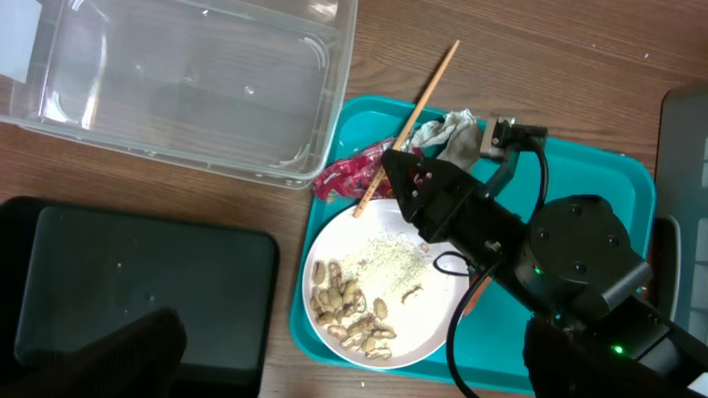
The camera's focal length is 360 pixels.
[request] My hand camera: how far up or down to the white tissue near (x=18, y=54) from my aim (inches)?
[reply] 1.9 inches up.
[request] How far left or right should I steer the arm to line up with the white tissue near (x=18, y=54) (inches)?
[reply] 12.5 inches to the left.
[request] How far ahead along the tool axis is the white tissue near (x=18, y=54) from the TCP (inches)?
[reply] 11.5 inches.
